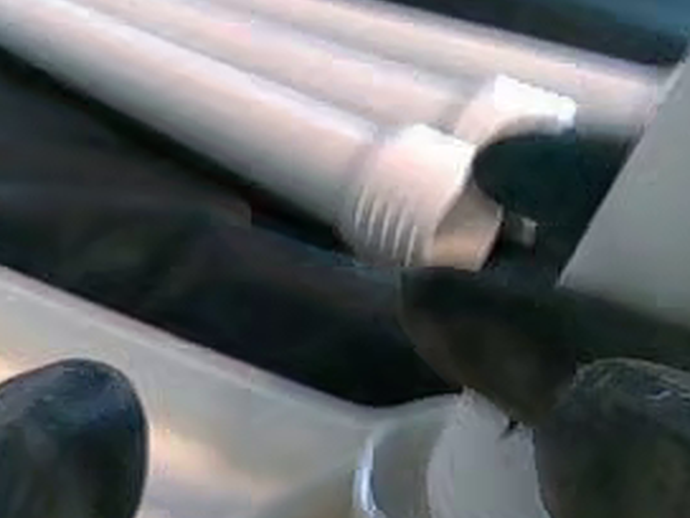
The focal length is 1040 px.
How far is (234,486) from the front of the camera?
23.3 cm

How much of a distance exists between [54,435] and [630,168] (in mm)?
130

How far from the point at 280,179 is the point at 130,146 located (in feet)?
0.202

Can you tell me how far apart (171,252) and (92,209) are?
0.034 m

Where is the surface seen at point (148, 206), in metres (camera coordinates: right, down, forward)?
(-0.061, -0.016, 0.320)

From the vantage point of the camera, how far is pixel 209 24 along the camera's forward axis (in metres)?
0.399

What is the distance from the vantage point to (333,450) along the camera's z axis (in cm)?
22.5

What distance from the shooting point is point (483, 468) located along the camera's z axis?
0.203 metres

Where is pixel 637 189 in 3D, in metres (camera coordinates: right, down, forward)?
(0.050, -0.012, 0.184)

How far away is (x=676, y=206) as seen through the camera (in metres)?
0.178

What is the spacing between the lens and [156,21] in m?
0.407

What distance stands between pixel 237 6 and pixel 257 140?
9.3 centimetres

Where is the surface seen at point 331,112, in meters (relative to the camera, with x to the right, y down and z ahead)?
(-0.005, -0.048, 0.349)

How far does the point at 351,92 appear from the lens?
14.27 inches

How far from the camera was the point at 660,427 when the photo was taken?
8.2cm

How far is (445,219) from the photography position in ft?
0.998

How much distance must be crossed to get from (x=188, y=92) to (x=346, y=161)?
7.4 centimetres

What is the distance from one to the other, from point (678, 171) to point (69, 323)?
149mm
